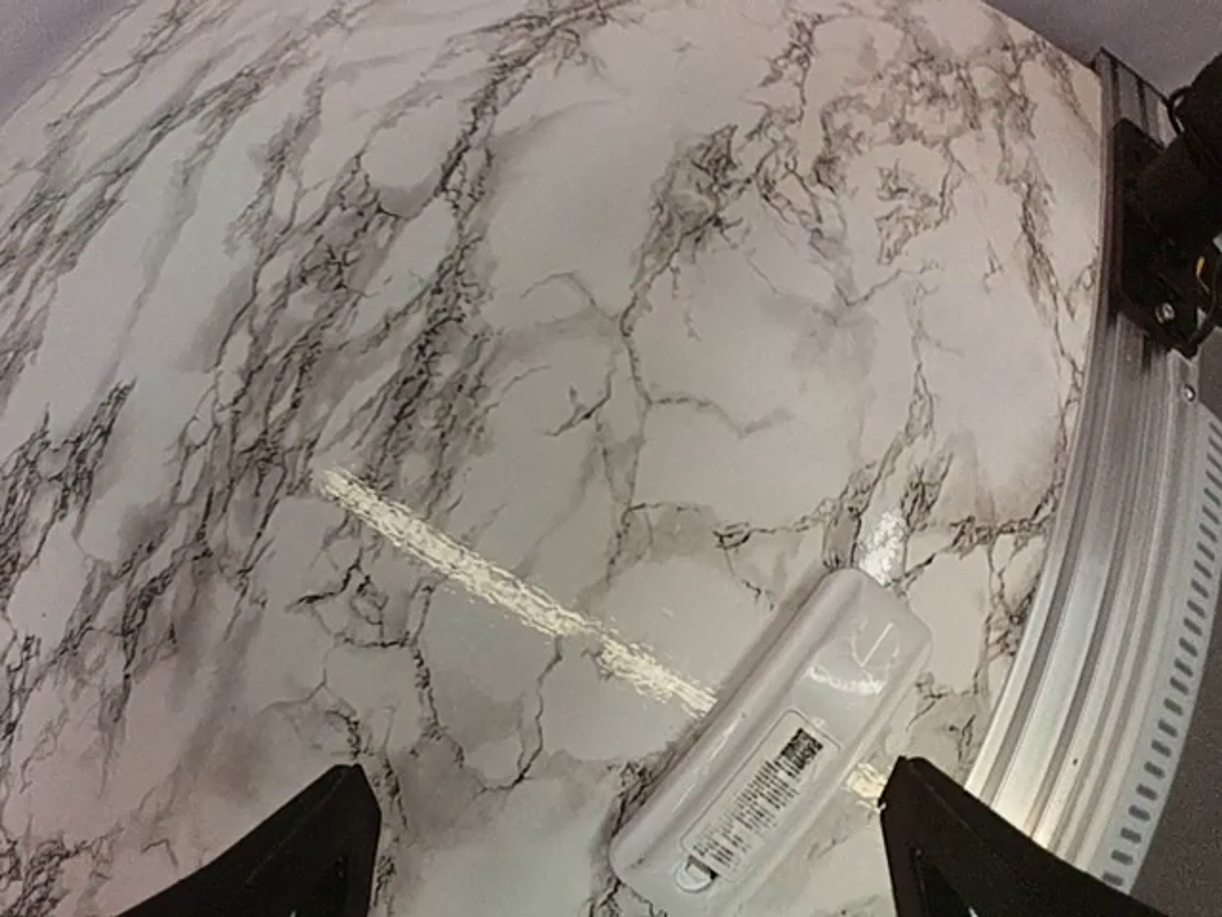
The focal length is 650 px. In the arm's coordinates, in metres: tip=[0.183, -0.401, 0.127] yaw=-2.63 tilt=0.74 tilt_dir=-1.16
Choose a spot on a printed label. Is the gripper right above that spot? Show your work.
Printed label: at (760, 793)
Going straight down, the gripper lands at: (600, 739)
Offset right in the image: about 0.048 m
Offset up in the image: about -0.017 m
Image right, in the arm's axes = (cos(yaw), sin(yaw)) = (cos(-2.63), sin(-2.63)) = (-0.872, -0.490)
Image up, in the arm's axes = (-sin(yaw), cos(yaw)) = (0.490, -0.872)
Move = offset right * image right + offset up * image up = 0.048 * (-0.872, -0.490) + (-0.017) * (0.490, -0.872) = (-0.050, -0.009) m
New position = tip + move = (0.183, -0.401) + (-0.050, -0.009) = (0.133, -0.410) m
Distance to move = sqrt((-0.050)^2 + (-0.009)^2) = 0.051 m
Lined up (within 0.02 m)? 0.051 >= 0.02, so no
